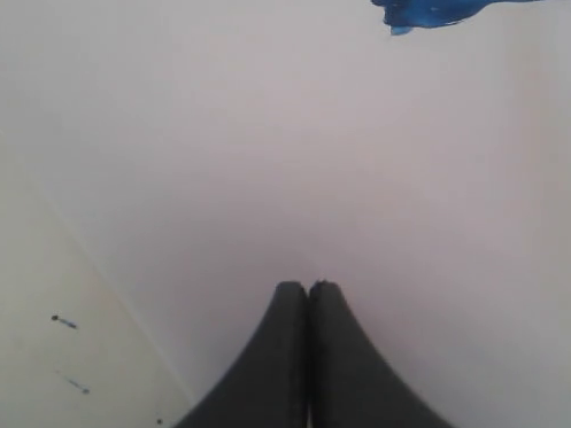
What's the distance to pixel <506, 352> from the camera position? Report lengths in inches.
~5.4 inches.
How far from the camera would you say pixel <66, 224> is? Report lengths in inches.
~5.4 inches.
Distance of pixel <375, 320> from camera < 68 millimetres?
No.
